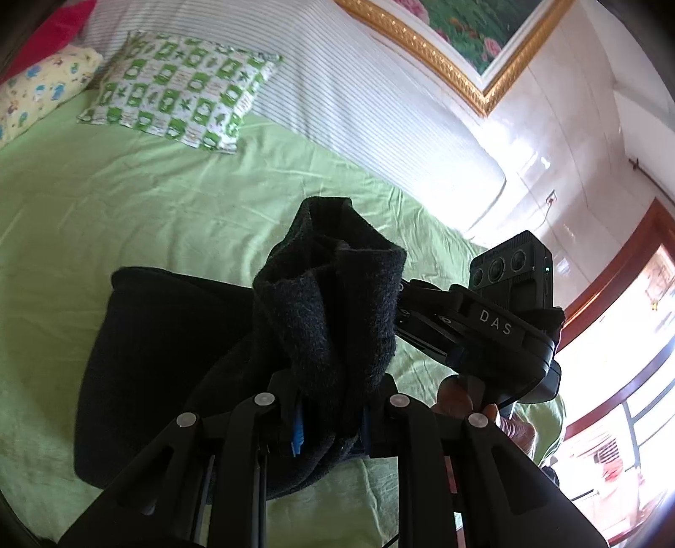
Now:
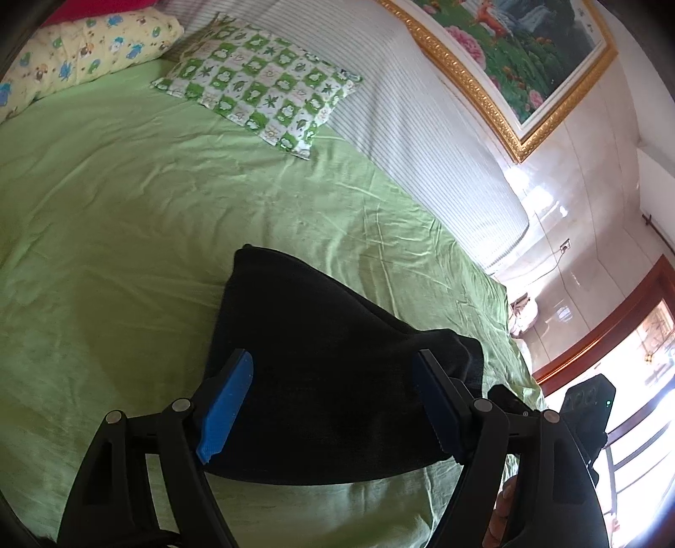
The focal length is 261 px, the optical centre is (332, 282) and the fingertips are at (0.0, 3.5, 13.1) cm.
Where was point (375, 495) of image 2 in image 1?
[303, 514]
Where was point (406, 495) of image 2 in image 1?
[344, 515]
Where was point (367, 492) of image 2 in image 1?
[292, 512]
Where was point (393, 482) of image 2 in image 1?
[326, 500]
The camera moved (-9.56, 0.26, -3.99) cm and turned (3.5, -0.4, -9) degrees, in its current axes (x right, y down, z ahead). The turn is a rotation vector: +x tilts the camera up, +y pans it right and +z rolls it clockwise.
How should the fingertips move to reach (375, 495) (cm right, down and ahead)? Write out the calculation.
Match in image 1: (303, 514)
Lens distortion: too large to triangulate
Estimated depth ≈ 16.4 cm
Right of the camera ≈ 3.6 cm
Down from the camera ≈ 18.0 cm
Offset = (right, down, depth) − fingertips = (3.6, 18.0, 16.4) − (0.0, 3.5, 13.1) = (3.6, 14.5, 3.3) cm
If I closed now, would that point be between the fingertips? no
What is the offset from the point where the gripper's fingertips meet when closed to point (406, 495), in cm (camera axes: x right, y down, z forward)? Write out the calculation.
Match in image 1: (344, 515)
Lens distortion: too large to triangulate
Estimated depth ≈ 17.3 cm
Right of the camera ≈ 6.8 cm
Down from the camera ≈ 19.7 cm
Offset = (right, down, depth) − fingertips = (6.8, 19.7, 17.3) − (0.0, 3.5, 13.1) = (6.8, 16.2, 4.2) cm
If I closed now, would that point be between the fingertips? no
